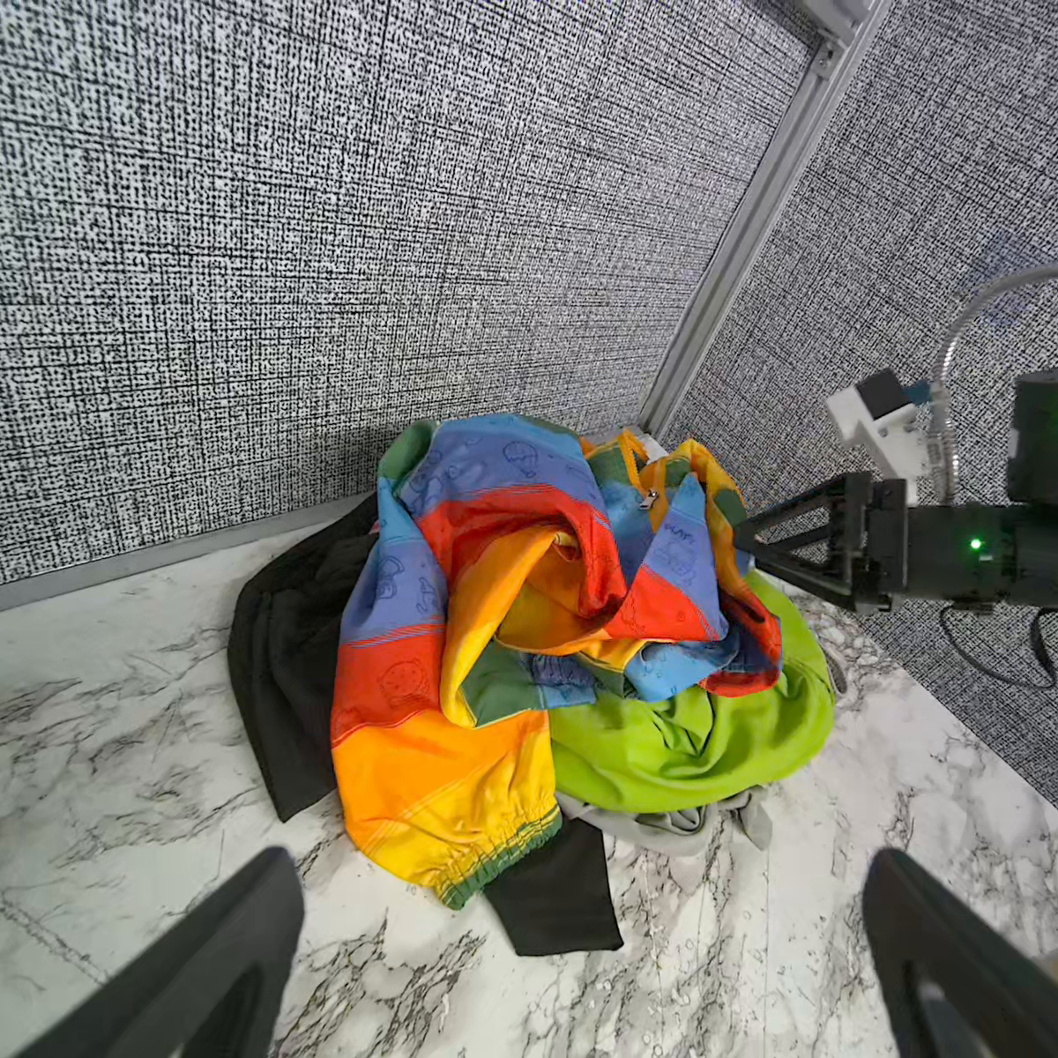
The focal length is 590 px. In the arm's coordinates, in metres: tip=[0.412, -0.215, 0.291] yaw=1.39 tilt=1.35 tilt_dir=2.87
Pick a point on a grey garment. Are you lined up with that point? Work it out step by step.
Grey garment: at (665, 831)
Where the gripper would land if it went straight down: below the image
Offset right in the image ~ 0.169 m
Offset up in the image ~ 0.149 m
Image right, in the arm's axes = (cos(yaw), sin(yaw)) = (cos(1.39), sin(1.39)) = (0.180, 0.984)
Image up, in the arm's axes = (-sin(yaw), cos(yaw)) = (-0.984, 0.180)
Move = offset right * image right + offset up * image up = 0.169 * (0.180, 0.984) + 0.149 * (-0.984, 0.180) = (-0.116, 0.193) m
Target = tip + move = (0.412, -0.215) + (-0.116, 0.193) = (0.296, -0.022) m
Distance to move = sqrt((-0.116)**2 + 0.193**2) = 0.225 m
Lined up (within 0.02 m)? 0.225 >= 0.02, so no
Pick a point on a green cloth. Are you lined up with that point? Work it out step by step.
Green cloth: at (671, 755)
Where the gripper would land if it went straight down: below the image
Offset right in the image ~ 0.155 m
Offset up in the image ~ 0.176 m
Image right, in the arm's axes = (cos(yaw), sin(yaw)) = (cos(1.39), sin(1.39)) = (0.180, 0.984)
Image up, in the arm's axes = (-sin(yaw), cos(yaw)) = (-0.984, 0.180)
Move = offset right * image right + offset up * image up = 0.155 * (0.180, 0.984) + 0.176 * (-0.984, 0.180) = (-0.145, 0.184) m
Target = tip + move = (0.412, -0.215) + (-0.145, 0.184) = (0.267, -0.031) m
Distance to move = sqrt((-0.145)**2 + 0.184**2) = 0.234 m
Lined up (within 0.02 m)? 0.234 >= 0.02, so no
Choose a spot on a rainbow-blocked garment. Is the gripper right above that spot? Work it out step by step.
Rainbow-blocked garment: at (553, 578)
Where the gripper would land if it went straight down: below the image
Offset right in the image ~ 0.045 m
Offset up in the image ~ 0.225 m
Image right, in the arm's axes = (cos(yaw), sin(yaw)) = (cos(1.39), sin(1.39)) = (0.180, 0.984)
Image up, in the arm's axes = (-sin(yaw), cos(yaw)) = (-0.984, 0.180)
Move = offset right * image right + offset up * image up = 0.045 * (0.180, 0.984) + 0.225 * (-0.984, 0.180) = (-0.213, 0.085) m
Target = tip + move = (0.412, -0.215) + (-0.213, 0.085) = (0.199, -0.130) m
Distance to move = sqrt((-0.213)**2 + 0.085**2) = 0.229 m
Lined up (within 0.02 m)? 0.229 >= 0.02, so no
